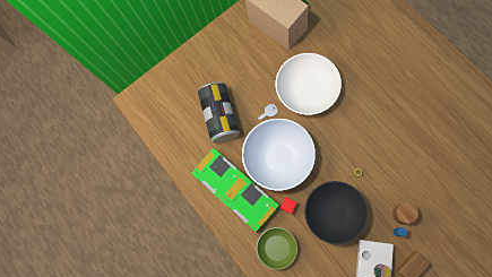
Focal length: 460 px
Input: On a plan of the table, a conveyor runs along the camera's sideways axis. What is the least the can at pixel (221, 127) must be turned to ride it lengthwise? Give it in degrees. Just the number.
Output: 74
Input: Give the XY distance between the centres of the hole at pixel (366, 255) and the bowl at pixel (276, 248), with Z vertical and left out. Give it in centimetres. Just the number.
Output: 17.8
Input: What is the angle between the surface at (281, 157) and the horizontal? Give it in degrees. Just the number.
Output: 0
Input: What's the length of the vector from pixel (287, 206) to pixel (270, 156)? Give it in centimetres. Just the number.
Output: 11.7
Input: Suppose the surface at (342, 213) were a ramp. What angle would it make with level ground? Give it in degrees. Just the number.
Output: 1
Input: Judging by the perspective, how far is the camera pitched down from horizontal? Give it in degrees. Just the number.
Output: 76
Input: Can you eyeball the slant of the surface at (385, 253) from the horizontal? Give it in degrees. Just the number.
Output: 0
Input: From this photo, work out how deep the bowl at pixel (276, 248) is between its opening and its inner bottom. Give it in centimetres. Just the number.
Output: 2.3
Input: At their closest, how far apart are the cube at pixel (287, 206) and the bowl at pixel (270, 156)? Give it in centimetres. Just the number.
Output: 2.0
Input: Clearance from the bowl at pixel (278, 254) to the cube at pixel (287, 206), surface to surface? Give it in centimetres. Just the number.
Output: 3.3
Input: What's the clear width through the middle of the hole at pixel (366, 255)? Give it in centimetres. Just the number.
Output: 1.7
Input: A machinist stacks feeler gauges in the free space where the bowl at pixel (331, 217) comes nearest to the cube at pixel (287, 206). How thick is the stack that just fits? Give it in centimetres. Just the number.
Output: 2.2
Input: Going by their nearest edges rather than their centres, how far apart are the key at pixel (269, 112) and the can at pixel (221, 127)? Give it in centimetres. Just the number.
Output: 5.2
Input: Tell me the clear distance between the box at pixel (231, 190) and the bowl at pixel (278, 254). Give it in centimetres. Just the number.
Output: 1.0
